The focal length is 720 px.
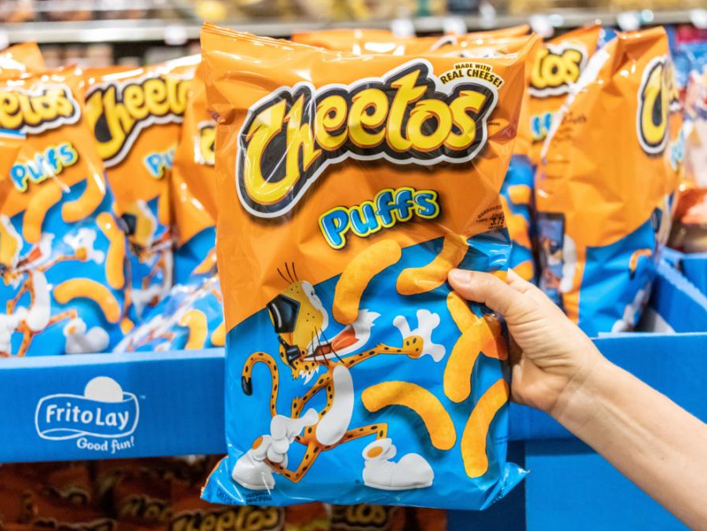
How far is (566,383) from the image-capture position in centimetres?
81

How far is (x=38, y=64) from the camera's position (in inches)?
49.6

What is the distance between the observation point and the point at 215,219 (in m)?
1.23

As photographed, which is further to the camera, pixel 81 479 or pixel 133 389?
pixel 81 479

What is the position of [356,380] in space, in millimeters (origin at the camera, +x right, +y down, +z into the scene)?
(3, 124, 774)

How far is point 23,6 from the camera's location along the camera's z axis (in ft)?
8.10

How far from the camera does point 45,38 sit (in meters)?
2.50

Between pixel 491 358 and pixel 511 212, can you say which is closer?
pixel 491 358

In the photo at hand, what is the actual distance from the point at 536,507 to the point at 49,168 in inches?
33.7

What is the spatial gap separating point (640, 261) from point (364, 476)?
0.58 metres

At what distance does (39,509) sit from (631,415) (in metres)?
0.91

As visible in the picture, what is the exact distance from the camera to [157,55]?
2657mm

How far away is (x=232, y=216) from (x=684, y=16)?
2.36 meters

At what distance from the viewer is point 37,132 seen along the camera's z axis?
43.0 inches

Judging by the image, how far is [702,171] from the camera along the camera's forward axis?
1.41 meters

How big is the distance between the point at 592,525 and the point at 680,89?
0.96 metres

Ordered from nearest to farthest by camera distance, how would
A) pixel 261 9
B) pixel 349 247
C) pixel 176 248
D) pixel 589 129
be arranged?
pixel 349 247 < pixel 589 129 < pixel 176 248 < pixel 261 9

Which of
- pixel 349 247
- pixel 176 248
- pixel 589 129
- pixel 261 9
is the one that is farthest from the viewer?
pixel 261 9

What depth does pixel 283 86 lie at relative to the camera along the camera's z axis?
2.49 ft

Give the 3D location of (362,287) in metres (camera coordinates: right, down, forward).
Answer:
(0.01, 0.02, 0.76)

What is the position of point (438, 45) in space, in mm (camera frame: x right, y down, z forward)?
(132, -342, 1117)

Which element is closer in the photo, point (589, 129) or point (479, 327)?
point (479, 327)

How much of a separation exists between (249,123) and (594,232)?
0.58m
